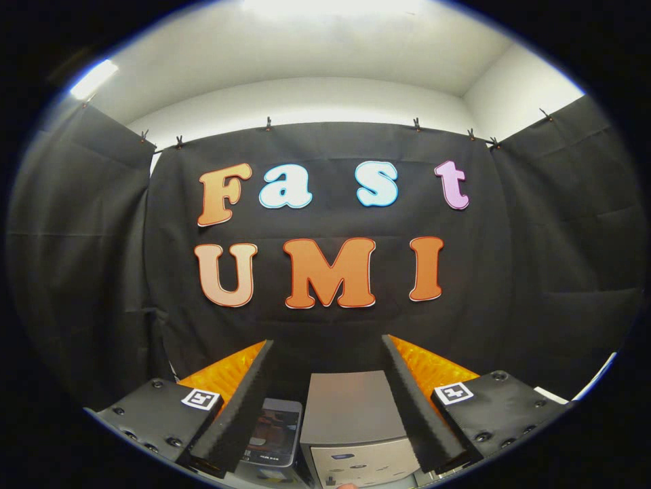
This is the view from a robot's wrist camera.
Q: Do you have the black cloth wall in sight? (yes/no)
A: Yes.
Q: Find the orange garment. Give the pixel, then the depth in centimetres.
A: Orange garment not visible.
